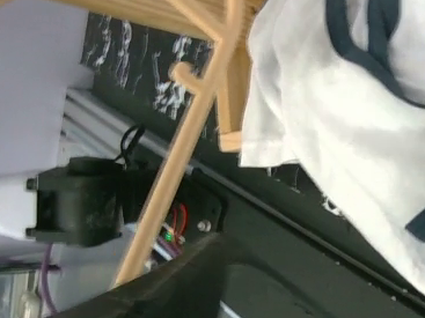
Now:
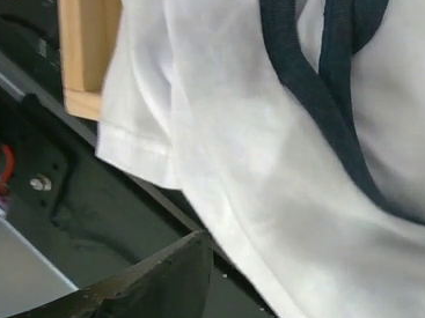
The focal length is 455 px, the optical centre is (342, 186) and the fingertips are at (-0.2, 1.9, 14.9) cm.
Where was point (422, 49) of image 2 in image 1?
out of view
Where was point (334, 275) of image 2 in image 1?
[395, 163]
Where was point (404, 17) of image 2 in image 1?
[411, 2]
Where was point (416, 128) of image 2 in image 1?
out of view
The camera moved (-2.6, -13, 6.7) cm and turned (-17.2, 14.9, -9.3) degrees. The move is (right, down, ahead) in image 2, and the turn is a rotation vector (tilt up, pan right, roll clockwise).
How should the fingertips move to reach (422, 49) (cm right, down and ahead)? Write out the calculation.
Same point in image 1: out of view, so can't triangulate
Depth ≈ 18.0 cm
Right of the camera = (x - centre x) * depth / focal length = (422 - 342) * 18.0 / 455 = 3.2 cm
Down from the camera = (y - centre y) * depth / focal length = (49 - 186) * 18.0 / 455 = -5.4 cm
From the fingertips = (right, down, depth) - fingertips = (3.2, -5.4, 18.0) - (-0.2, 1.9, 14.9) = (3.4, -7.3, 3.1) cm
Would the fingertips close on that exact spot? no
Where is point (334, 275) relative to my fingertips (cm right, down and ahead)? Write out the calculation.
Same point in image 1: (395, 163)
Lens distortion: small
With the camera's turn undone = (395, 163) rotated by (17.2, -14.9, 9.3) degrees = (290, 19)
Disparity in y = 19 - 275 = -256 px
Pixels from centre = 19 - 186 = -167 px
Depth = (focal length * move down - pixels from centre * move ahead) / disparity = (455 * (-13) - (-167) * 6.7) / (-256) = (-5915 - (-1118.9)) / (-256) = -4796.1 / (-256) = 18.7 cm
Right of the camera = (x - centre x) * depth / focal length = (334 - 342) * 18.7 / 455 = -0.3 cm
Down from the camera = (y - centre y) * depth / focal length = (275 - 186) * 18.7 / 455 = 3.7 cm
From the fingertips = (right, down, depth) - fingertips = (-0.3, 3.7, 18.7) - (-0.2, 1.9, 14.9) = (-0.1, 1.8, 3.8) cm
Would the fingertips close on that exact spot? no
